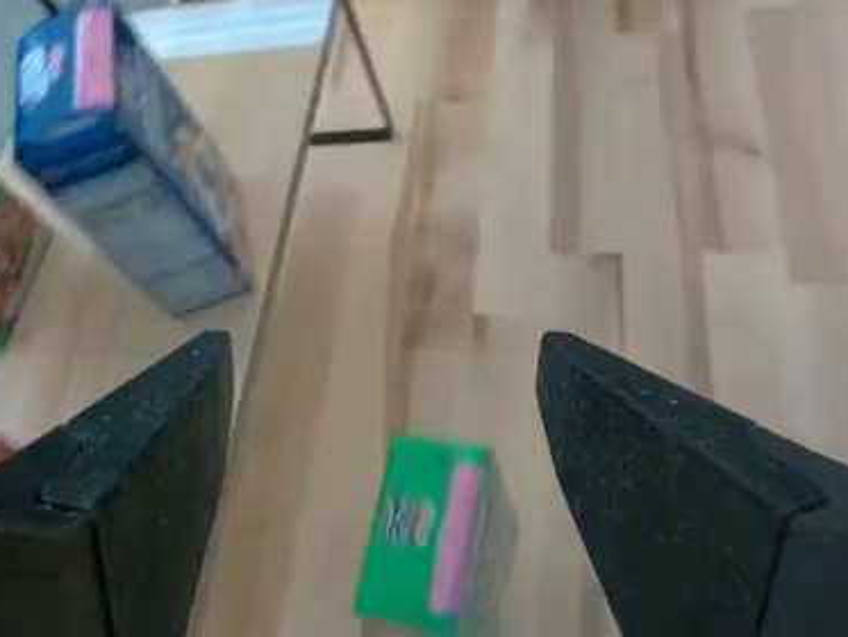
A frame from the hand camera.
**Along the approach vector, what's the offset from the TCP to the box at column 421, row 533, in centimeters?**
12.9 centimeters

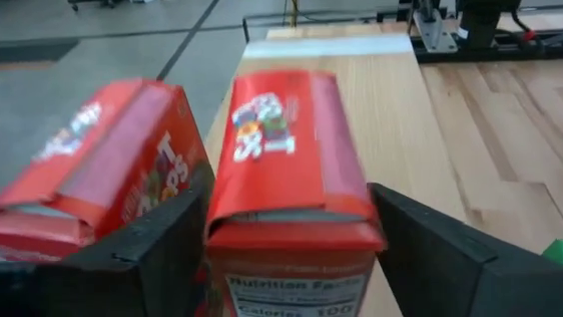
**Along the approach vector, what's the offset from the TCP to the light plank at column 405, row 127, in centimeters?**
15.8 centimeters

